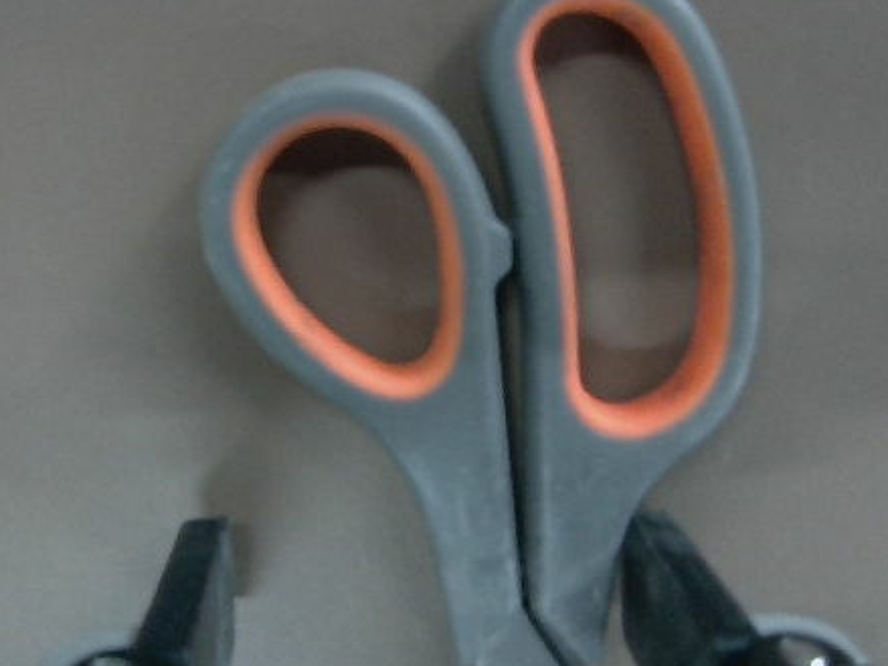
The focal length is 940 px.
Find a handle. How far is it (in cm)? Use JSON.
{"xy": [595, 452], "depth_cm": 14.3}
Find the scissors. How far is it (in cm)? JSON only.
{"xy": [526, 529], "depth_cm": 14.6}
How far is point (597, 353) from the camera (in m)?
0.148
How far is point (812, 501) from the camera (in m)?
0.152
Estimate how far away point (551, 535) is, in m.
0.144
